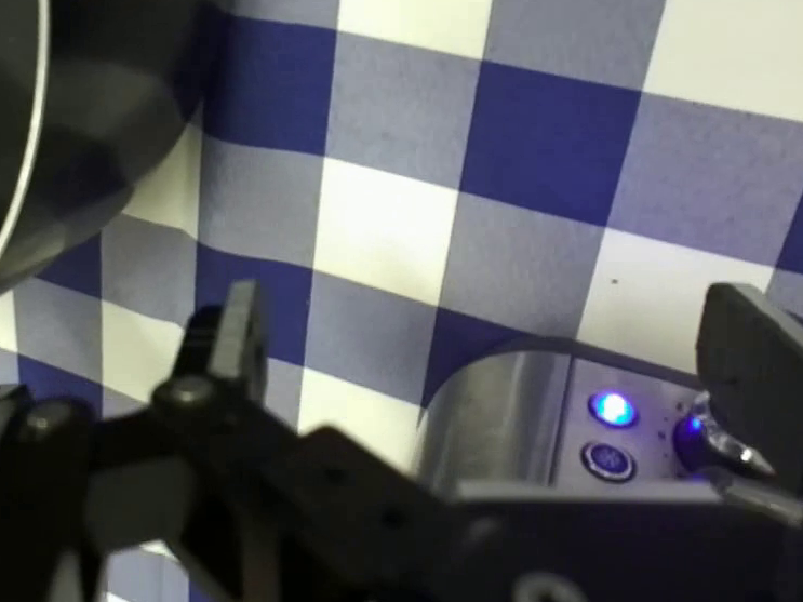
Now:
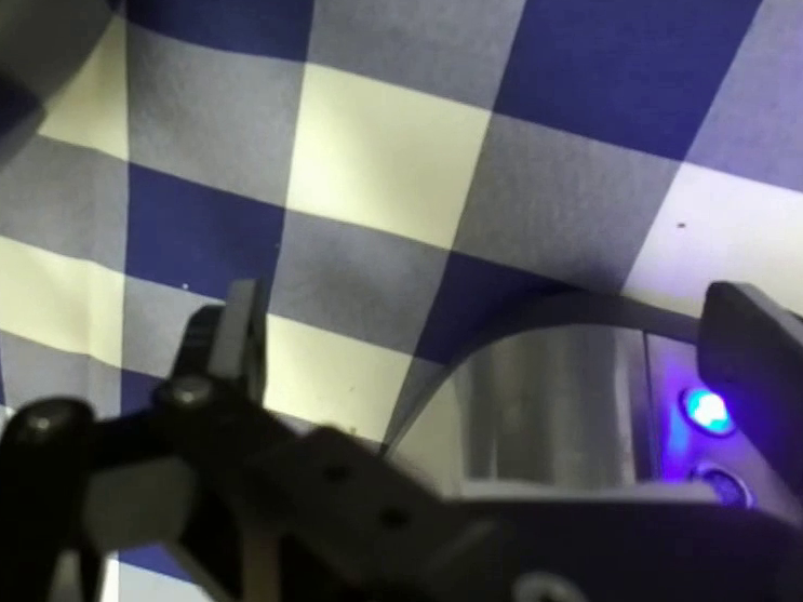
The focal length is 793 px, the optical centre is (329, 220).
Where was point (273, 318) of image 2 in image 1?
[306, 367]
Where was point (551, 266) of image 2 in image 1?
[520, 319]
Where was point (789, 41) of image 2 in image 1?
[665, 130]
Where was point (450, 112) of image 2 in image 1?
[428, 193]
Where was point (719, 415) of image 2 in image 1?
[622, 411]
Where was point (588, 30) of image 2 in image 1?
[520, 127]
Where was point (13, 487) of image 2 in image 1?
on the gripper
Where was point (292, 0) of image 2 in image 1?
[314, 112]
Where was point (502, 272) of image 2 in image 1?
[482, 326]
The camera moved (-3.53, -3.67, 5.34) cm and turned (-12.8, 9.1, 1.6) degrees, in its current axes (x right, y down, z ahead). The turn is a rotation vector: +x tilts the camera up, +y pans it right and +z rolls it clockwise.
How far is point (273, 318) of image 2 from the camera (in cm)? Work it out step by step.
Match in image 1: (306, 367)
Lens distortion: small
Corrected for the turn = (306, 367) rotated by (12.8, -9.1, -1.6) degrees = (181, 191)
Disparity in y = 191 - 318 = -127 px
Pixels from centre = 191 - 220 = -29 px
Depth = (focal length * move down - pixels from centre * move ahead) / disparity = (793 * (-3.67) - (-29) * 5.34) / (-127) = (-2910.31 - (-154.86)) / (-127) = -2755.45 / (-127) = 21.7 cm
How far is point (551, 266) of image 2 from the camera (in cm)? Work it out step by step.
Match in image 1: (520, 319)
Lens distortion: small
Corrected for the turn = (520, 319) rotated by (12.8, -9.1, -1.6) degrees = (390, 137)
Disparity in x = 390 - 551 = -161 px
Pixels from centre = 390 - 329 = 61 px
Depth = (focal length * move right - pixels from centre * move ahead) / disparity = (793 * (-3.53) - 61 * 5.34) / (-161) = (-2799.29 - 325.74) / (-161) = -3125.03 / (-161) = 19.4 cm
